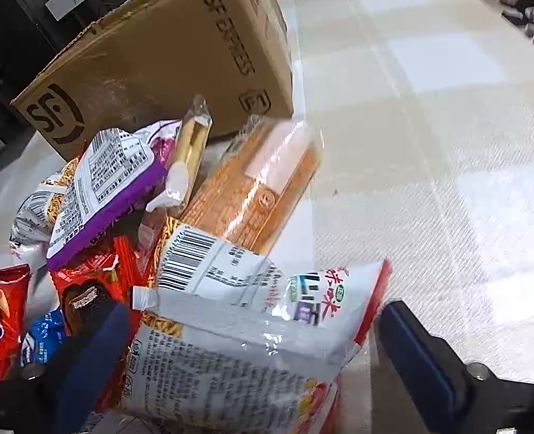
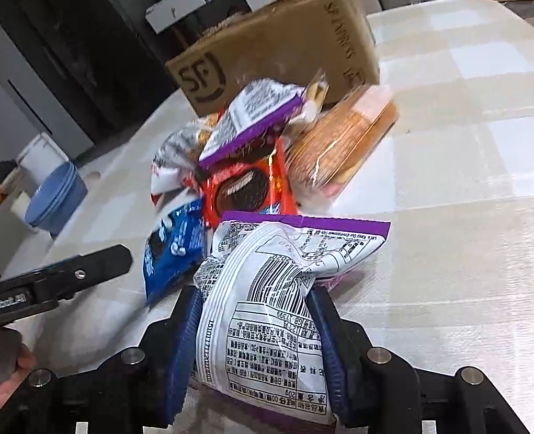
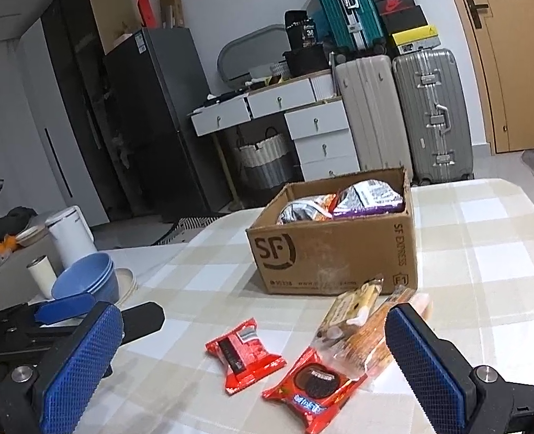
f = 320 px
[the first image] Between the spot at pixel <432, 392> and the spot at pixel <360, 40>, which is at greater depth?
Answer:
spot at pixel <360, 40>
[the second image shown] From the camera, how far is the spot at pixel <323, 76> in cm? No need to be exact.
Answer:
25
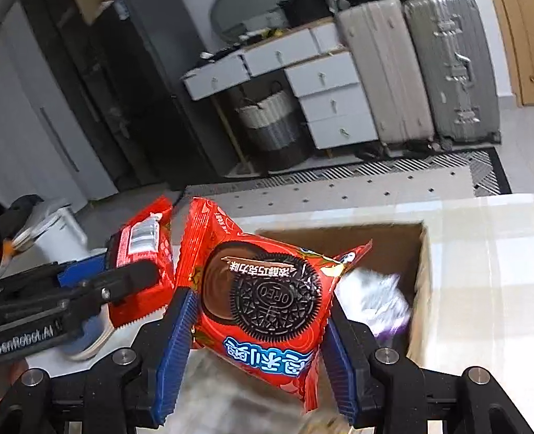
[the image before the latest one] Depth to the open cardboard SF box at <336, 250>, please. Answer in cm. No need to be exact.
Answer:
35
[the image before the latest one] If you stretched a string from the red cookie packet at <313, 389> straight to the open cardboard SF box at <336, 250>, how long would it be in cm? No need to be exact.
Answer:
16
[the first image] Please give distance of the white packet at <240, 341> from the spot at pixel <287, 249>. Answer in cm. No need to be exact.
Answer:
7
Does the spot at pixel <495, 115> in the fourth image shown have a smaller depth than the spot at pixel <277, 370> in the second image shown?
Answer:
No
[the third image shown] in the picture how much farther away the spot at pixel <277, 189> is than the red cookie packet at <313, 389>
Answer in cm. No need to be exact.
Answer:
177
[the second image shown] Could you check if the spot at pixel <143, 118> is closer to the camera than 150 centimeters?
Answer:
No
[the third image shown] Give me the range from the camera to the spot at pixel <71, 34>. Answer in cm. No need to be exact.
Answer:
207
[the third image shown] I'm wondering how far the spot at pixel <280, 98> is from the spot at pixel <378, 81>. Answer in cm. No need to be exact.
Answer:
56
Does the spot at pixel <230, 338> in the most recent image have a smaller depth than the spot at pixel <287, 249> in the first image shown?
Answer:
Yes
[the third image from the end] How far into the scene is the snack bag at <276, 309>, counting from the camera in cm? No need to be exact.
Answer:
10
